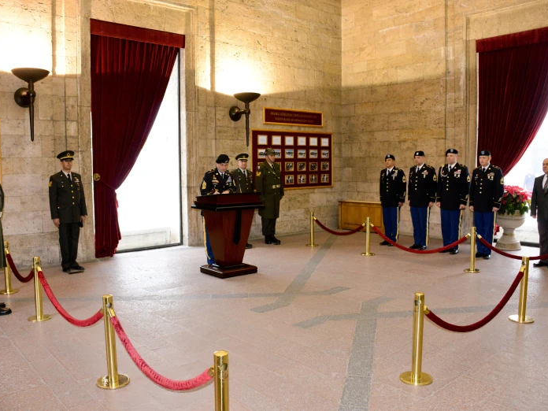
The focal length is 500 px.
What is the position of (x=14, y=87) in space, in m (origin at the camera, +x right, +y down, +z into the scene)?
(-3.70, -1.69, 7.18)

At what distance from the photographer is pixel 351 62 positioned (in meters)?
11.4

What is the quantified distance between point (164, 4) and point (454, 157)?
5.53 m

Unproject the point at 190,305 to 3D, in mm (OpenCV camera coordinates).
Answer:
(-907, 1085, 5454)

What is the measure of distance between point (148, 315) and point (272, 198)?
4.68m

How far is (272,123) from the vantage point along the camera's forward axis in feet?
33.8

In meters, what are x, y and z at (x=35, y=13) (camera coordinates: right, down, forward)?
(-3.46, -2.77, 7.29)

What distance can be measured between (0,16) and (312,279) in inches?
222

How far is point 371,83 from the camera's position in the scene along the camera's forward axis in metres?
11.1

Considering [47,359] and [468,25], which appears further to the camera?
[468,25]

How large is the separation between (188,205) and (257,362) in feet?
18.2

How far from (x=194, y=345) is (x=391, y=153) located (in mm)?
7594

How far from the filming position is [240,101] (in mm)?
9779

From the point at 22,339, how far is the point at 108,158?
4222 millimetres

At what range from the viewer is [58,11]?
748cm

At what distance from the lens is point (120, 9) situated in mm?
8133

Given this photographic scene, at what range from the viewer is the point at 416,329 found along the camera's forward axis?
11.5ft

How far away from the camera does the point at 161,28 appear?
8.63 meters

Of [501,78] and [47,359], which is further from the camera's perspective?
[501,78]

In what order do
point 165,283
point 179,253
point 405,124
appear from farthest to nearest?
point 405,124
point 179,253
point 165,283

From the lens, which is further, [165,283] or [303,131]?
[303,131]

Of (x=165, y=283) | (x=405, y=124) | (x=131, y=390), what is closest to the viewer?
(x=131, y=390)

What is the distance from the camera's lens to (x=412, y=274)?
6932 mm
